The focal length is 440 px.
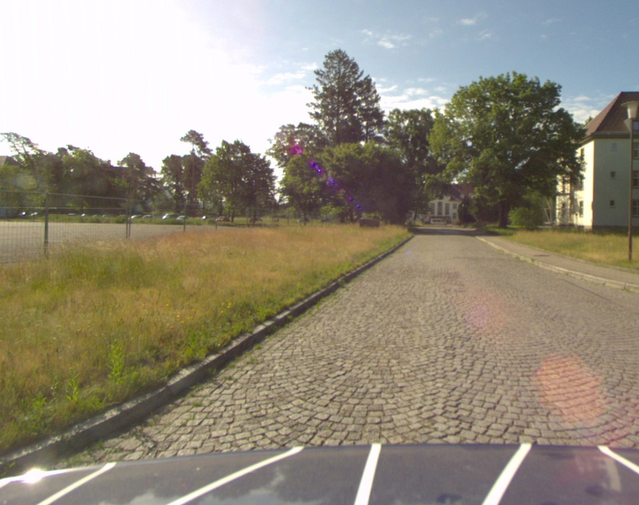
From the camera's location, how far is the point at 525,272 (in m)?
14.0

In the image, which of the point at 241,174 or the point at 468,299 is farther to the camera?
the point at 241,174

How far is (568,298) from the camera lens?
9.12m

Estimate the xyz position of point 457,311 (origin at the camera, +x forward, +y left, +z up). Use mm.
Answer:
(7836, -2543, -1062)

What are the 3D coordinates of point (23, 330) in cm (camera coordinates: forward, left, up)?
(563, 330, -86)

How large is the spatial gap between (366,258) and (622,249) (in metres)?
11.2

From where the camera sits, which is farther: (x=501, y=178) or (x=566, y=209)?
(x=566, y=209)

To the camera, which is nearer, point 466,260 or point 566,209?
point 466,260

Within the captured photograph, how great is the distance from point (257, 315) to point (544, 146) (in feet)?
147

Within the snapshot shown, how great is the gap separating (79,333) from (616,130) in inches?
2381

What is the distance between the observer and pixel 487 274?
13.0 m

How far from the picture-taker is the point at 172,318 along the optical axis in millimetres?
6685

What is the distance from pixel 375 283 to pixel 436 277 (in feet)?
6.68

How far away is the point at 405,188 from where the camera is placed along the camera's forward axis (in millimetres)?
53717

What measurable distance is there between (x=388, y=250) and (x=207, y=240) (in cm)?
930

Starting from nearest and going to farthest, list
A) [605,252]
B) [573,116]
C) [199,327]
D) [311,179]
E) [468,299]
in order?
[199,327], [468,299], [605,252], [573,116], [311,179]

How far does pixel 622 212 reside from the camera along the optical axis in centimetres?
4875

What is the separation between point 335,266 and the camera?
13.0 metres

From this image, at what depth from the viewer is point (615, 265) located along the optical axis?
13353 mm

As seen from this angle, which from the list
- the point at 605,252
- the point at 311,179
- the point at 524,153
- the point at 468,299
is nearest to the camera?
the point at 468,299

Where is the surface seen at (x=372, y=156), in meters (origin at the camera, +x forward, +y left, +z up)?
(52.75, -6.78, 11.67)

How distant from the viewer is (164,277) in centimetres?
926

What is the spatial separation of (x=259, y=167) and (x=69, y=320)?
53638mm
